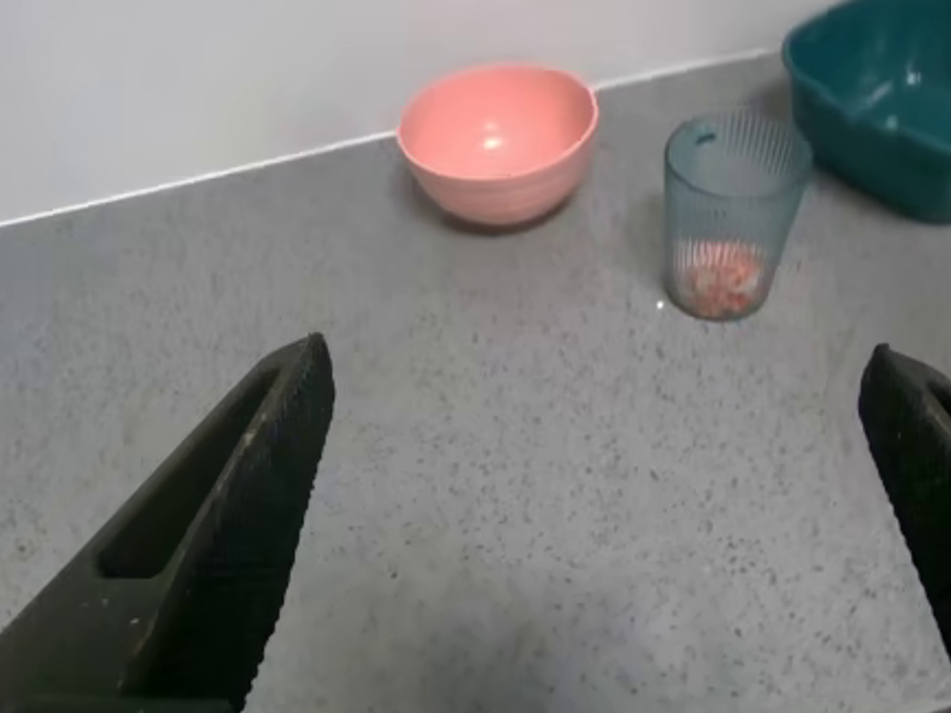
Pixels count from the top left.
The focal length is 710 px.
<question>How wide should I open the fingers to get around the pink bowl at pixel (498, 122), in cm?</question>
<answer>14.2</answer>
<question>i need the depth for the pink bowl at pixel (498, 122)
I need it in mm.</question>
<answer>574</answer>
